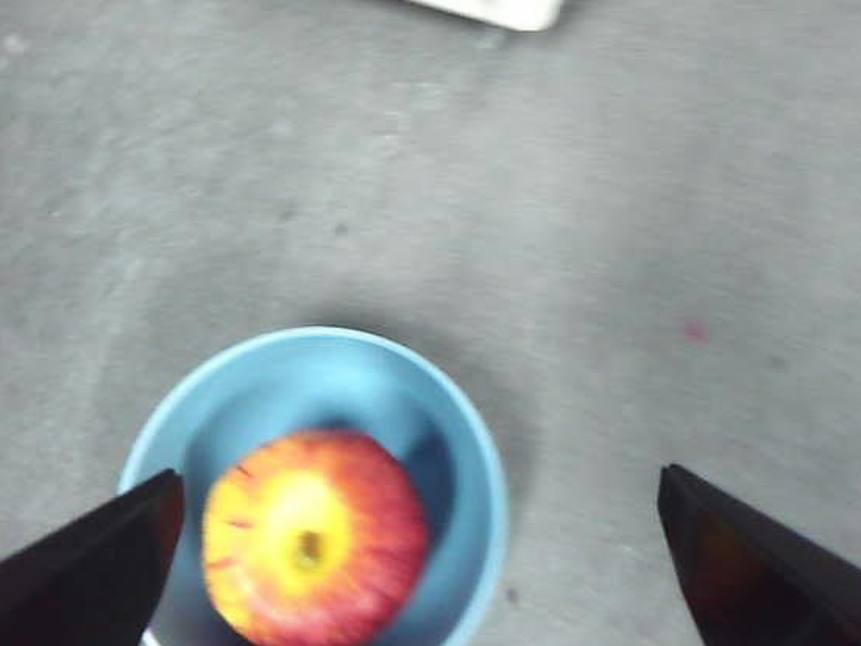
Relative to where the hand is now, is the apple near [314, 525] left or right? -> Left.
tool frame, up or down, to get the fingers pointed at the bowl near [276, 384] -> Down.
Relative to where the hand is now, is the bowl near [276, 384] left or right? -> Left.
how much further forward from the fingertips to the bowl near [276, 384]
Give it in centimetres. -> 13.1 centimetres.
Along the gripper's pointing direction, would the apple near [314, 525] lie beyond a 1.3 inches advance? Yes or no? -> Yes.
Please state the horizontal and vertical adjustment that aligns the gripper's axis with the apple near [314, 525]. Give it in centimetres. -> 3.4 centimetres left, 6.2 centimetres down.
